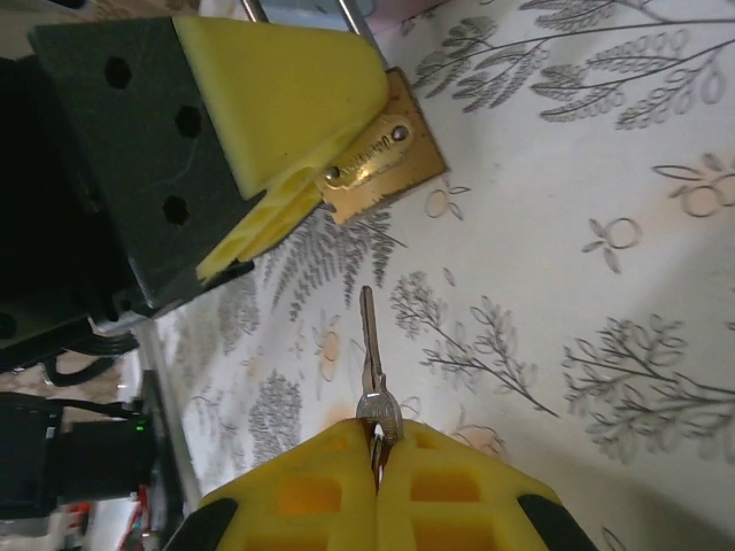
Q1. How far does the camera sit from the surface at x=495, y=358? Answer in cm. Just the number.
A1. 9.9

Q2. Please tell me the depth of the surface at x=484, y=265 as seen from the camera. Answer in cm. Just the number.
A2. 10.6

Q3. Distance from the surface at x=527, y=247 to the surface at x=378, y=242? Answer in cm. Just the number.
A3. 5.7

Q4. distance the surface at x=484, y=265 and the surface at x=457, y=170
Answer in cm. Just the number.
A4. 2.8

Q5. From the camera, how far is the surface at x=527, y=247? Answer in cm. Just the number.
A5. 9.6

